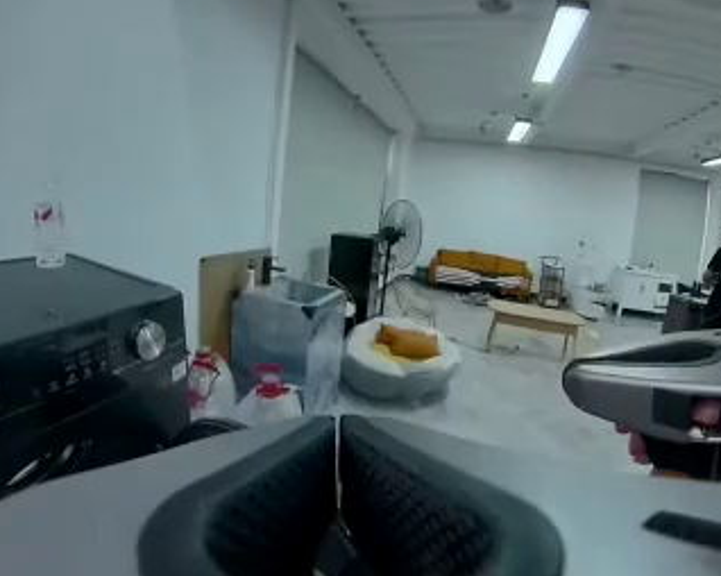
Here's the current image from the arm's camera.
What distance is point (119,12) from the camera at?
Seen from the camera, point (119,12) lies at a depth of 0.854 meters.
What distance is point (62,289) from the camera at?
Seen from the camera, point (62,289) lies at a depth of 0.516 meters.
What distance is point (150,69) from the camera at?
Seen from the camera, point (150,69) lies at a depth of 1.081 meters.
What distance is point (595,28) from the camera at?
Seen from the camera, point (595,28) lies at a depth of 1.855 meters.
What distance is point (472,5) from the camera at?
Seen from the camera, point (472,5) lies at a depth of 1.984 meters.
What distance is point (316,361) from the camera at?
Seen from the camera, point (316,361) lies at a depth of 1.905 meters.
